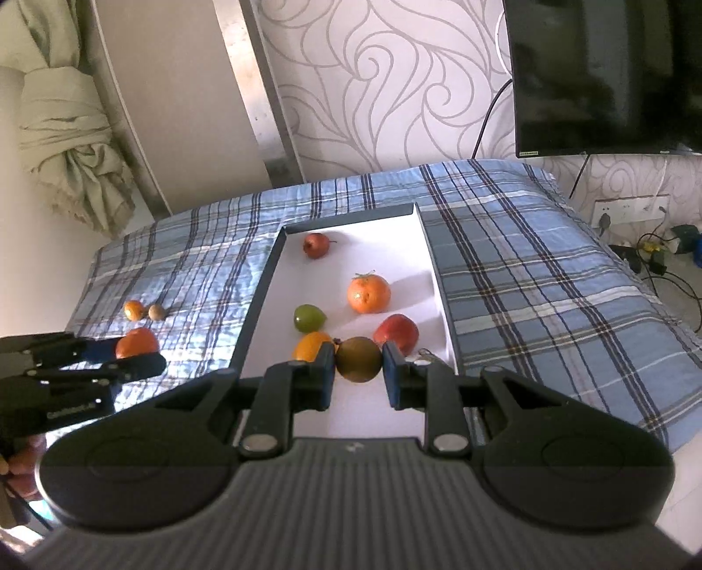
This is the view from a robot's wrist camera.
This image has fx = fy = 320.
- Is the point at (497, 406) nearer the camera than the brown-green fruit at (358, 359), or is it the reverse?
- The point at (497, 406).
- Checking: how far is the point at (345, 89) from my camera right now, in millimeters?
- 584 millimeters.
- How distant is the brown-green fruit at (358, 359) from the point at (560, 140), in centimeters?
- 65.5 centimeters.
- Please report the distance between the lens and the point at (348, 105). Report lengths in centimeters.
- 60.6 centimeters.
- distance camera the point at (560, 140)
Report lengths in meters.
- 0.536 meters.
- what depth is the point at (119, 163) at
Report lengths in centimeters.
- 56.2 centimeters.
